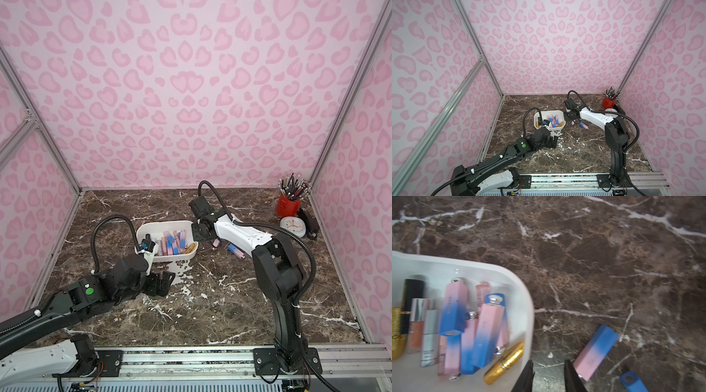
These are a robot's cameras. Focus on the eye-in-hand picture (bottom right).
The gap between the jaw tips and the white plastic storage box at <526, 300> is about 5.1 cm.
